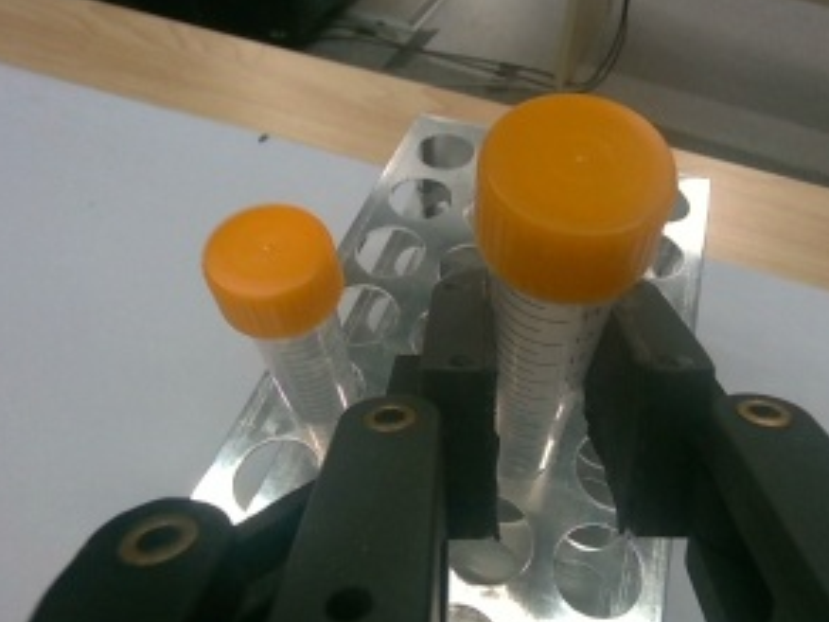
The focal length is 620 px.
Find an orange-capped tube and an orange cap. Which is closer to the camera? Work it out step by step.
Orange-capped tube: pixel (574, 166), depth ~ 5.8 cm
Orange cap: pixel (273, 271), depth ~ 9.7 cm
Compare the depths: 5.8 < 9.7
Closer to the camera: orange-capped tube
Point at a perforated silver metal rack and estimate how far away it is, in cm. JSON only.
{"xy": [557, 589], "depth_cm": 12.3}
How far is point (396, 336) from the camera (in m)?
0.157
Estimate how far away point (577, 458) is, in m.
0.137
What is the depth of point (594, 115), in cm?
6.1
